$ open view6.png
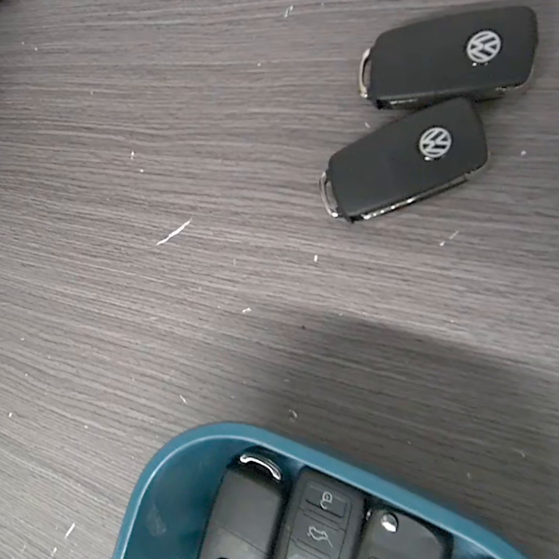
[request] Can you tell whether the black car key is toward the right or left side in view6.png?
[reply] Right.
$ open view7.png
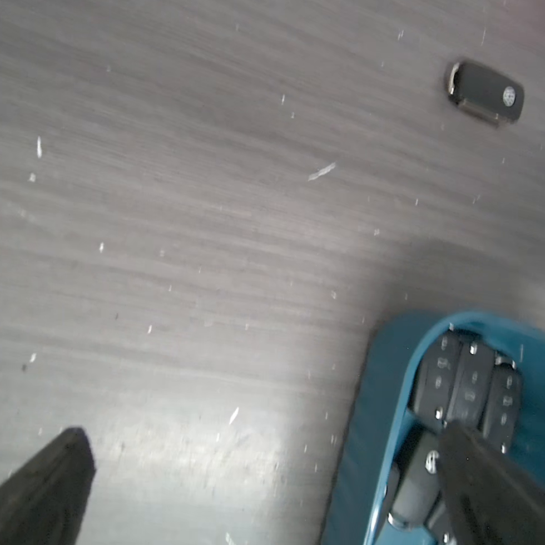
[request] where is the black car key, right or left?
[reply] Right.
